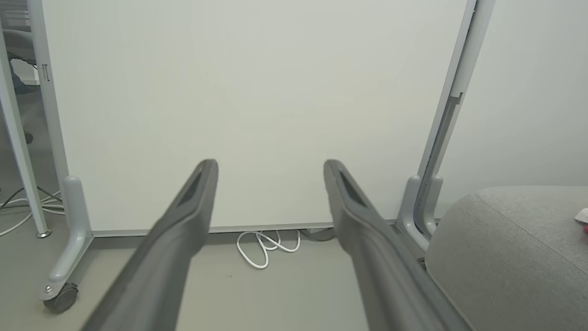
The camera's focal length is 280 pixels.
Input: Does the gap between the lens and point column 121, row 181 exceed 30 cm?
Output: Yes.
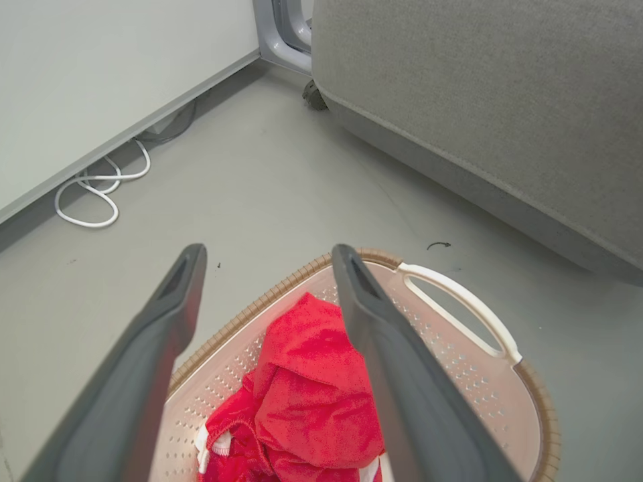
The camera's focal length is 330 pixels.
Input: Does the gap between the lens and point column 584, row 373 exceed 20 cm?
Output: Yes.
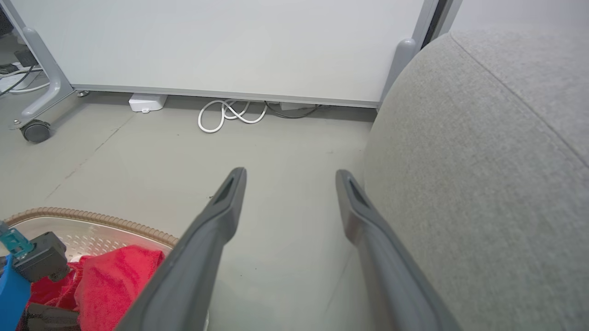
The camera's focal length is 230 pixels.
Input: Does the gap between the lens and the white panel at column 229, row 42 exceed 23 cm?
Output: Yes.
